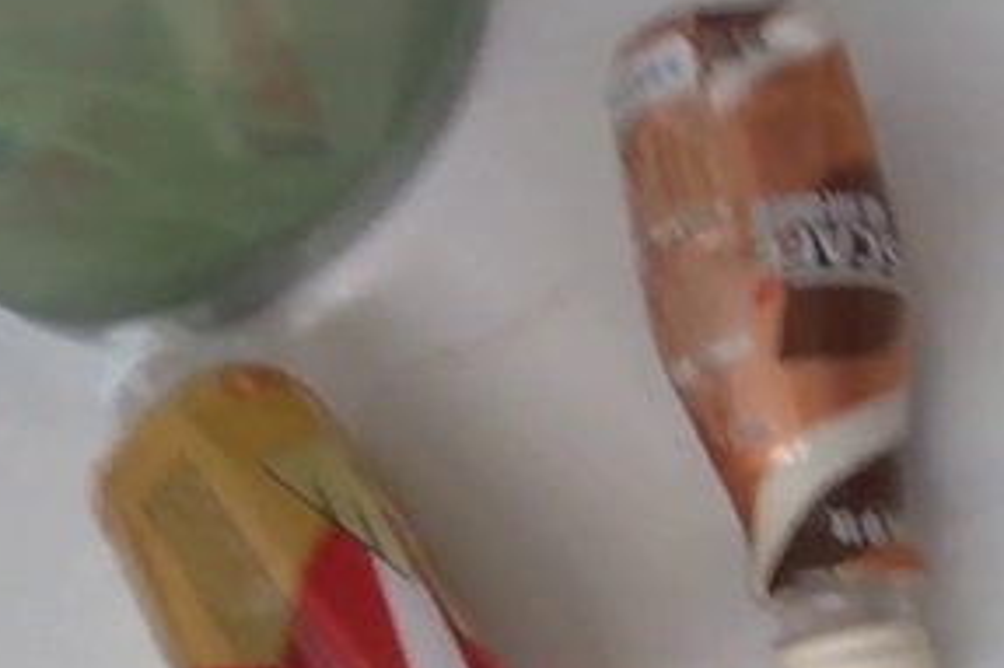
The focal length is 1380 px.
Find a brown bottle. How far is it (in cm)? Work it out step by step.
Position in the image: (785, 316)
Edge pixels: (677, 388), (910, 339)
Size in pixels = √((910 − 677)² + (388 − 339)²) = 238 px
Physical size ≈ 5.1 cm
Depth = focal length × physical size ÷ size in pixels = 1380 × 5.1 ÷ 238 = 29.6 cm
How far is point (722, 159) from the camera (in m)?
0.304
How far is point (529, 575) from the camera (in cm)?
34.7
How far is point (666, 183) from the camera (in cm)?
31.1
